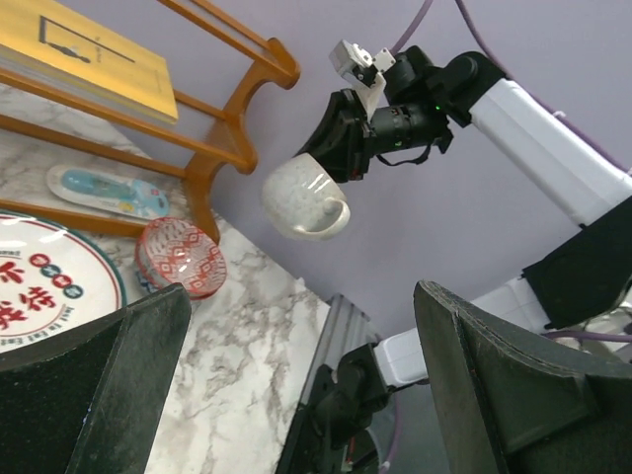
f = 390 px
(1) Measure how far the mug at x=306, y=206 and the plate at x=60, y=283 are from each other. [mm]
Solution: 272
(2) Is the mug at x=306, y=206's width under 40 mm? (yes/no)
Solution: No.
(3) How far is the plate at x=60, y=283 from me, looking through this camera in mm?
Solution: 402
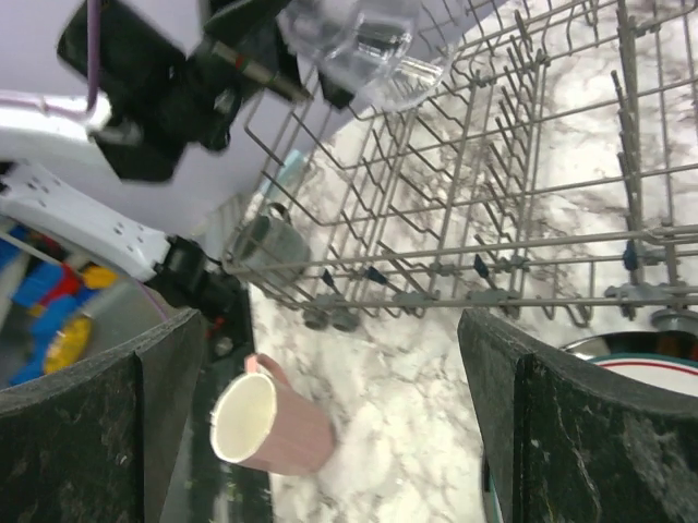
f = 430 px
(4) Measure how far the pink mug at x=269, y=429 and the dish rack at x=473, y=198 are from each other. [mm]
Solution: 357
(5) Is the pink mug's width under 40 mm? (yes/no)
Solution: No.
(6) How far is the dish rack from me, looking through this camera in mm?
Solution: 536
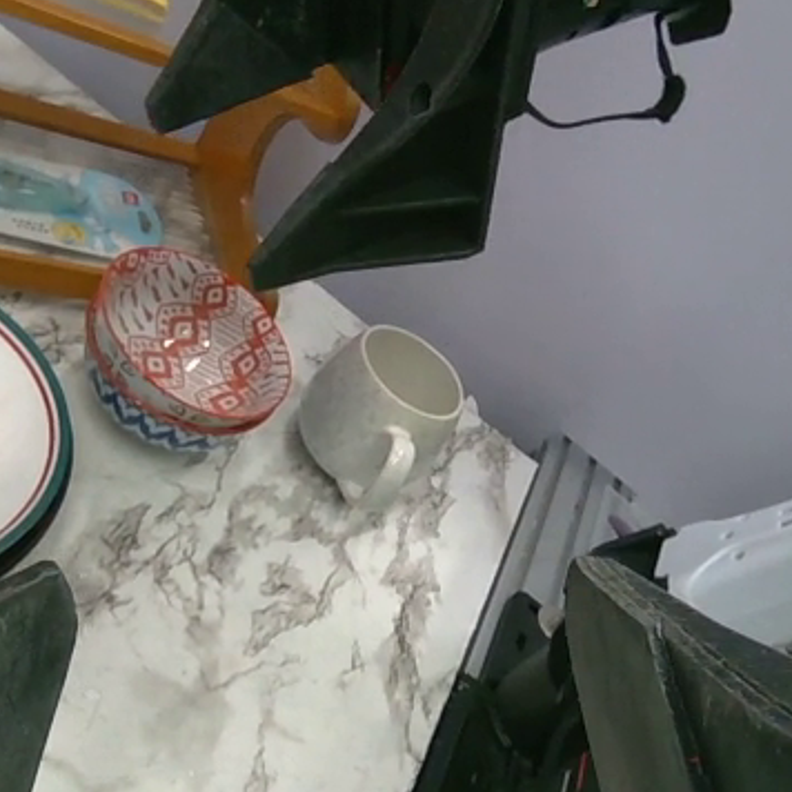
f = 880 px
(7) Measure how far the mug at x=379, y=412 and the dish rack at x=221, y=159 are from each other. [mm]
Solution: 268
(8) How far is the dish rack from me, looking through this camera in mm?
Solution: 656
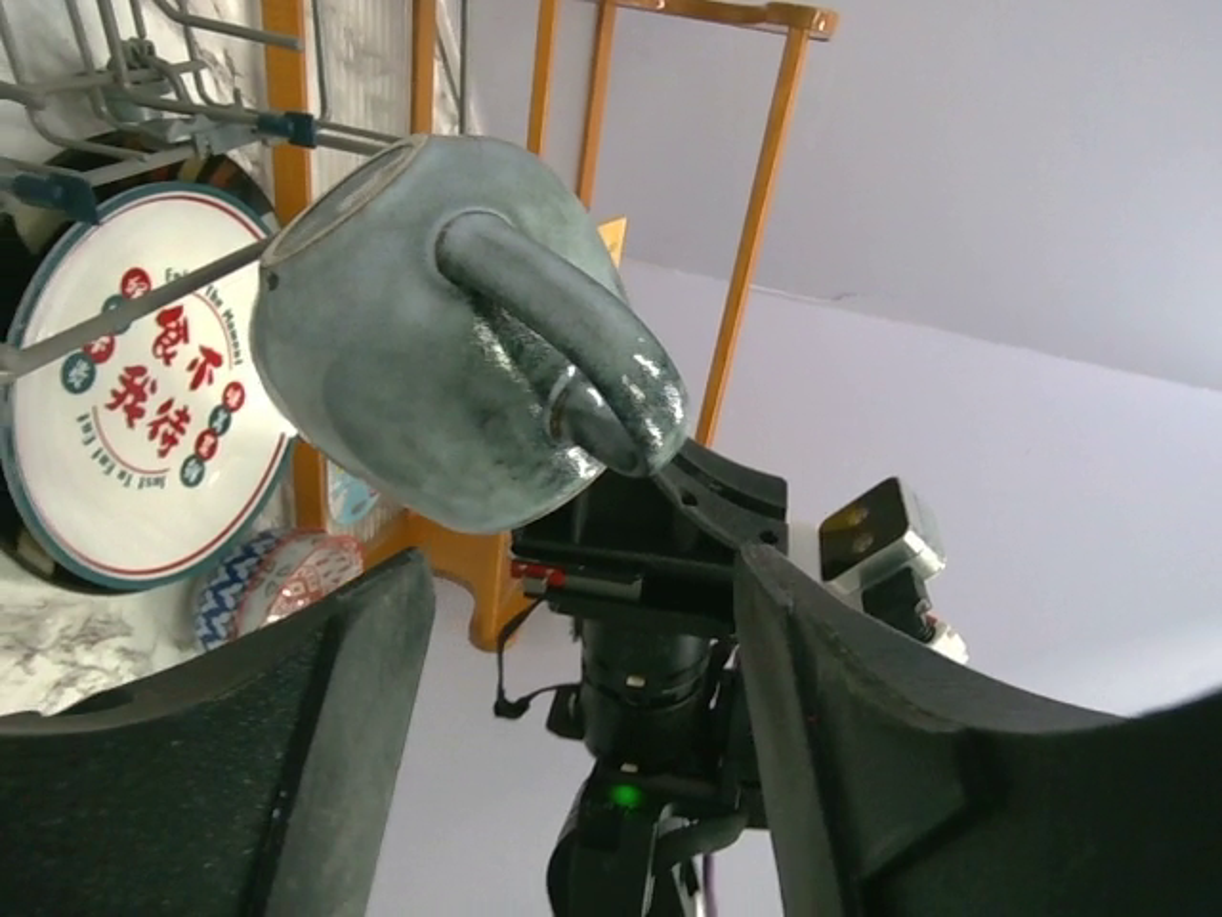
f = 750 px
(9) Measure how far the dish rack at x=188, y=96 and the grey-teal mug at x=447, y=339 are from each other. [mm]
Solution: 247
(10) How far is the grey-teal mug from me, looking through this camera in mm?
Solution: 161
